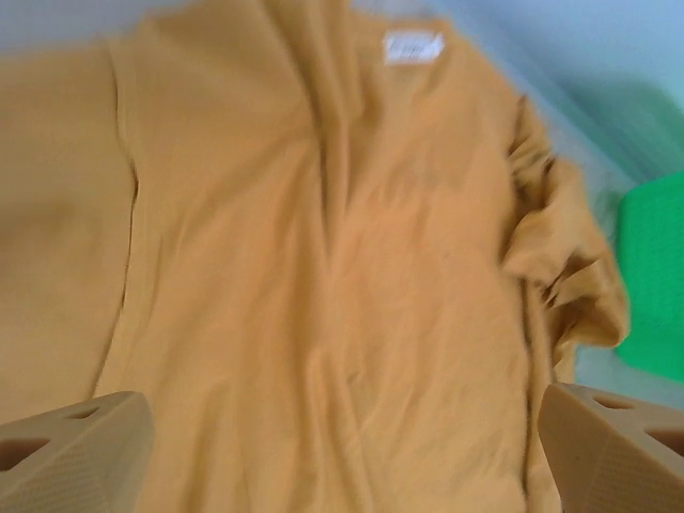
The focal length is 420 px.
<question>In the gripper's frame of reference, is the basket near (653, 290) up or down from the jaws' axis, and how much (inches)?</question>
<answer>Move 5.3 in down.</answer>
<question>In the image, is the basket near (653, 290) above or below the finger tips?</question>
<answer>The basket near (653, 290) appears above the finger tips in the image.</answer>
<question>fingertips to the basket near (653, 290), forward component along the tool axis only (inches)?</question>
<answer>About 10.9 in, forward only.</answer>
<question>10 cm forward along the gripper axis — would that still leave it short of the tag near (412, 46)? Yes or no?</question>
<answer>yes</answer>
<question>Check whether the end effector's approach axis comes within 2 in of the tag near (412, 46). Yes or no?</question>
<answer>no</answer>
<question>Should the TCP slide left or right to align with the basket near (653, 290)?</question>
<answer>Should be right.</answer>
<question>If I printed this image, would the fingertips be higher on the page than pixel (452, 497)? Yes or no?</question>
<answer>Yes.</answer>
